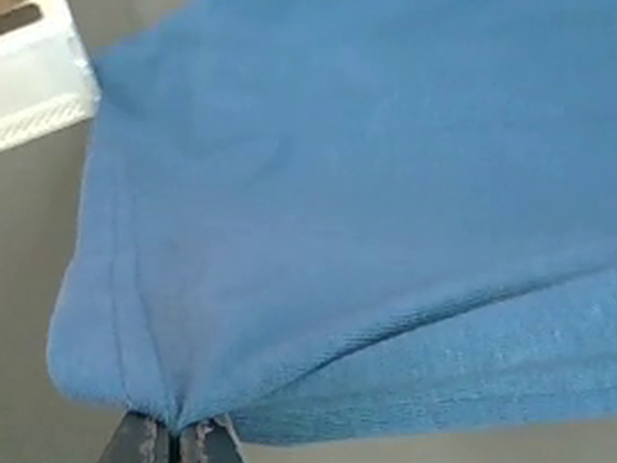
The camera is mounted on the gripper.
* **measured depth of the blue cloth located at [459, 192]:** 45.9 cm
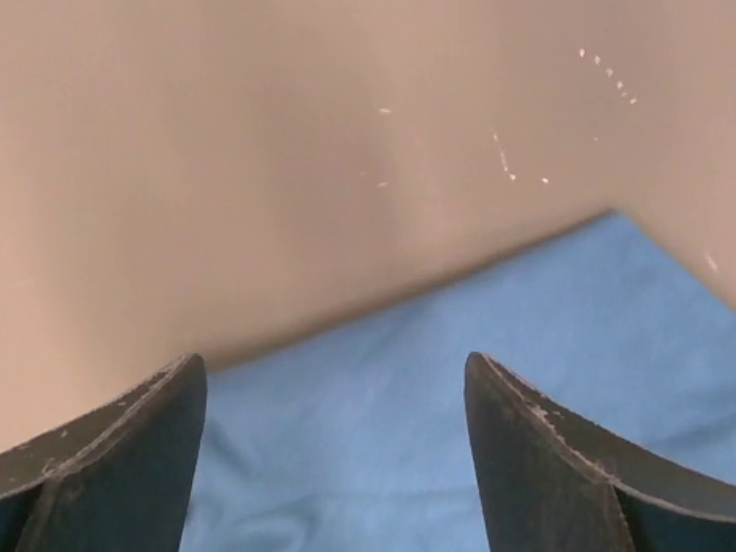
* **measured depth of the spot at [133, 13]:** 25.2 cm
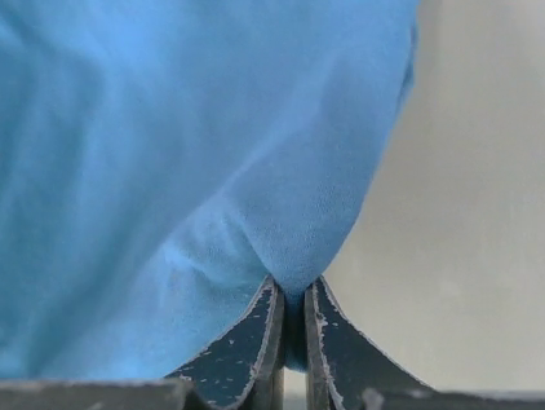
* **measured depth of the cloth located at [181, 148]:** 24.6 cm
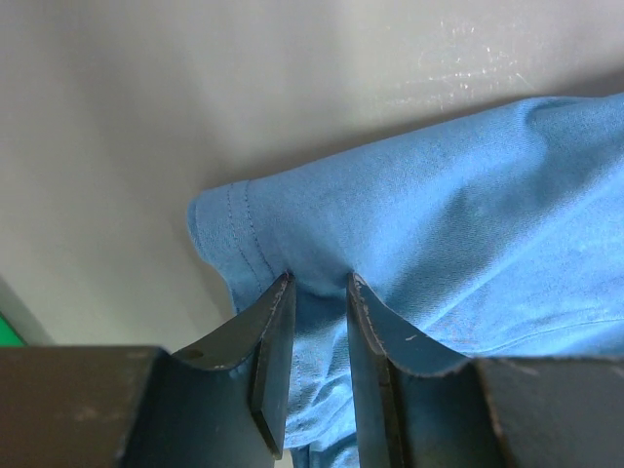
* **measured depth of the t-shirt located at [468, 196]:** 15.2 cm
